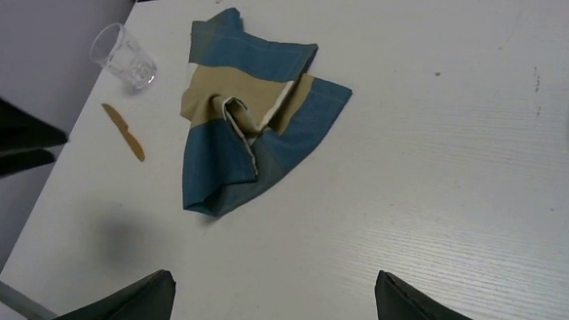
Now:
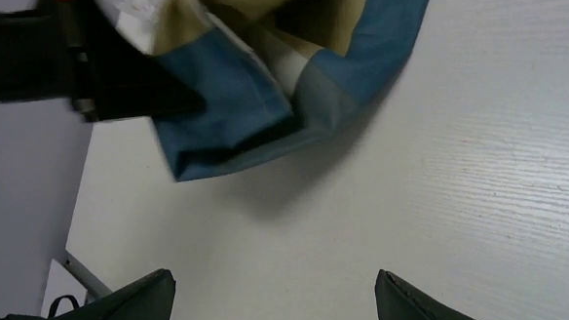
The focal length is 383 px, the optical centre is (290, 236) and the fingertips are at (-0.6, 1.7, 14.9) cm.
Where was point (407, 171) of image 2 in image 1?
[353, 221]
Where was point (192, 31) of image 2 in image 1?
[215, 117]
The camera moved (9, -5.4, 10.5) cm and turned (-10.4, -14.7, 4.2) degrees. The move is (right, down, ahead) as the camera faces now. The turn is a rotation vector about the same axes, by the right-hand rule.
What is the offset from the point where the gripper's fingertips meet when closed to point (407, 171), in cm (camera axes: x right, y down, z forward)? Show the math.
Same point in image 1: (353, 221)
Lens distortion: small
Without the rotation = (353, 221) rotated by (10.4, 14.7, -4.2) degrees = (460, 137)
Parallax in x = 460 - 407 = 53 px
Pixels from centre = 460 - 290 = 170 px
Depth = (focal length * move right - pixels from centre * move ahead) / parallax = (383 * 9 - 170 * 10.5) / 53 = (3447 - 1785) / 53 = 1662 / 53 = 31.4 cm
Right of the camera = (x - centre x) * depth / focal length = (407 - 290) * 31.4 / 383 = 9.6 cm
Down from the camera = (y - centre y) * depth / focal length = (171 - 236) * 31.4 / 383 = -5.3 cm
Offset = (right, down, depth) - fingertips = (9.6, -5.3, 31.4) - (-0.6, 1.7, 14.9) = (10.2, -7.0, 16.5) cm
Would the fingertips close on that exact spot? no
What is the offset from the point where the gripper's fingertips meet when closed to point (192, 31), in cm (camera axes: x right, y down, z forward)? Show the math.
Same point in image 1: (215, 117)
Lens distortion: small
Without the rotation = (215, 117) rotated by (10.4, 14.7, -4.2) degrees = (301, 41)
Parallax in x = 301 - 192 = 109 px
Pixels from centre = 301 - 290 = 11 px
Depth = (focal length * move right - pixels from centre * move ahead) / parallax = (383 * 9 - 11 * 10.5) / 109 = (3447 - 115.5) / 109 = 3331.5 / 109 = 30.6 cm
Right of the camera = (x - centre x) * depth / focal length = (192 - 290) * 30.6 / 383 = -7.8 cm
Down from the camera = (y - centre y) * depth / focal length = (31 - 236) * 30.6 / 383 = -16.4 cm
Offset = (right, down, depth) - fingertips = (-7.8, -16.4, 30.6) - (-0.6, 1.7, 14.9) = (-7.2, -18.1, 15.7) cm
Would the fingertips close on that exact spot? no
